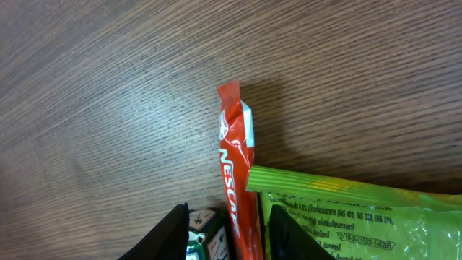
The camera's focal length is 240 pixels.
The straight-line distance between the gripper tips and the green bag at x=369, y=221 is 5.5 cm.
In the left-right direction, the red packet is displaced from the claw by 0.3 cm right.
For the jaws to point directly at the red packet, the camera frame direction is up.
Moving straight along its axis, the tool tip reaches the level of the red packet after 2.2 cm.
